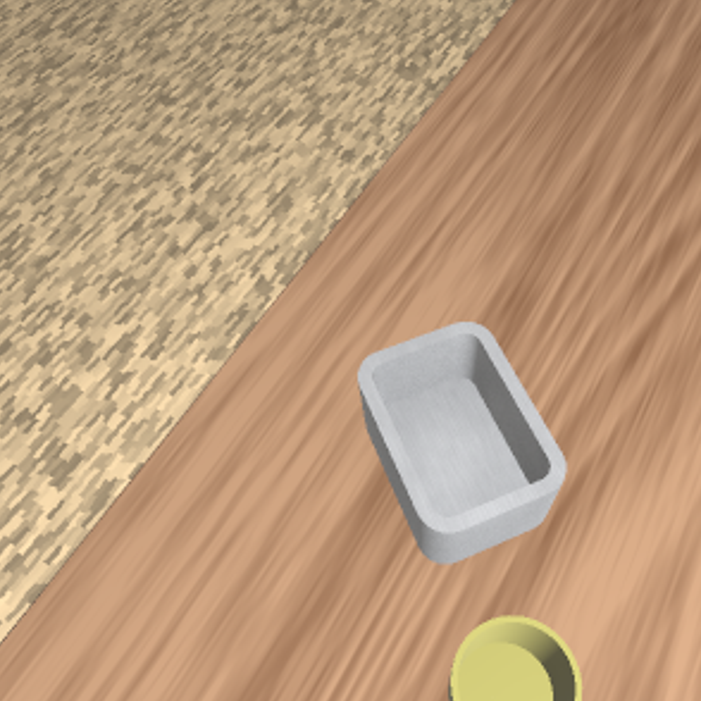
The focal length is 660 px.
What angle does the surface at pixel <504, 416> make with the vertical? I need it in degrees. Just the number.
2
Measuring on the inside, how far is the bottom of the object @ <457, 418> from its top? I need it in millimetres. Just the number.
47
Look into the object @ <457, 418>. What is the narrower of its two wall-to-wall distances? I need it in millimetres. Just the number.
62
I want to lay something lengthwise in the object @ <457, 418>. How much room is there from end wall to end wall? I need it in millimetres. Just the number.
92
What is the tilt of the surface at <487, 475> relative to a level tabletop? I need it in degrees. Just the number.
0
